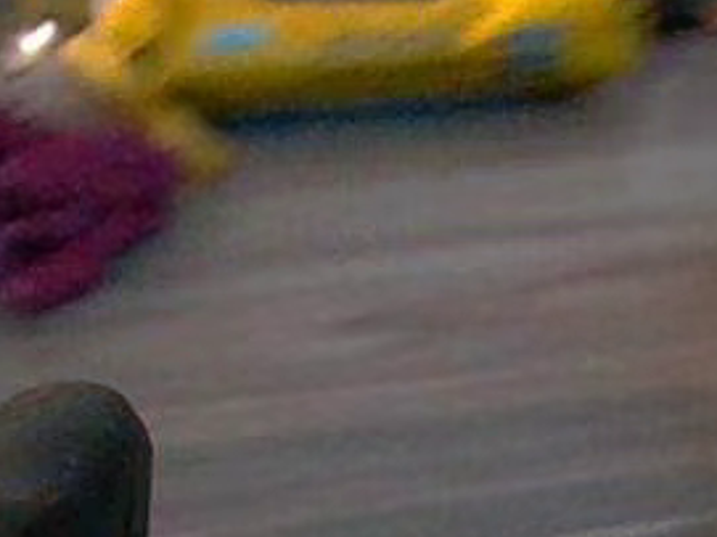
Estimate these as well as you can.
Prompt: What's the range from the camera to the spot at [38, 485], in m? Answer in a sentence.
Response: The depth of the spot at [38, 485] is 0.077 m.

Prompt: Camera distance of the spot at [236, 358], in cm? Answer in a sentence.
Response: From the lens, the spot at [236, 358] is about 28.6 cm away.

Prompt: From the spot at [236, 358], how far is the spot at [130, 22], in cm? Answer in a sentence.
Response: The Euclidean distance from the spot at [236, 358] to the spot at [130, 22] measures 24.9 cm.

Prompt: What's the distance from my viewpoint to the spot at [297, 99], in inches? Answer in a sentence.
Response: The distance between the lens and the spot at [297, 99] is 20.0 in.

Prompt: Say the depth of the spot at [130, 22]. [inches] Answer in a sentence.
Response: Along the camera's viewing axis, the spot at [130, 22] is 19.2 in out.

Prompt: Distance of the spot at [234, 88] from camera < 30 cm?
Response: no

